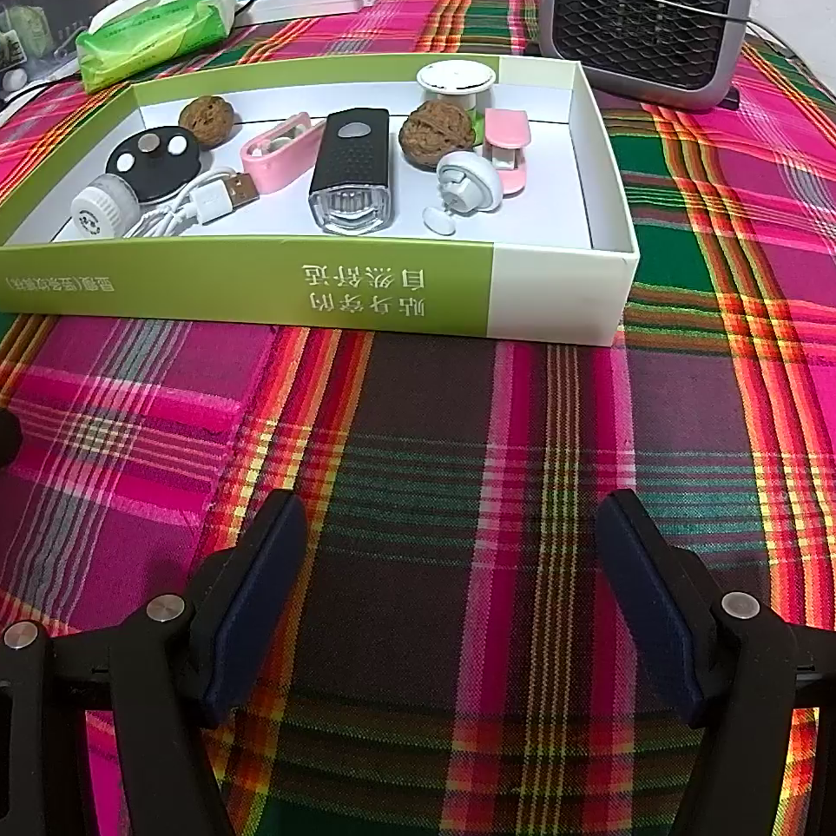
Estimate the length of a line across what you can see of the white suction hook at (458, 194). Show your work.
Actual size ≈ 2.2 cm
Edge pixels: (439, 162), (471, 215)
Apparent size = √((471 − 439)² + (215 − 162)²) = 62 px
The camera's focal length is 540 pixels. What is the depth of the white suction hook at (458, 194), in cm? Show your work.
Depth = focal length × actual size / apparent size = 540 × 2.2 / 62 = 19.2 cm
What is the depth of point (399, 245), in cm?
12.9
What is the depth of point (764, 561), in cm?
11.1
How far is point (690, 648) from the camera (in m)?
0.07
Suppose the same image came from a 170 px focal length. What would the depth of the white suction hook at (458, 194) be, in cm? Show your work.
Depth = focal length × actual size / apparent size = 170 × 2.2 / 62 = 6.0 cm
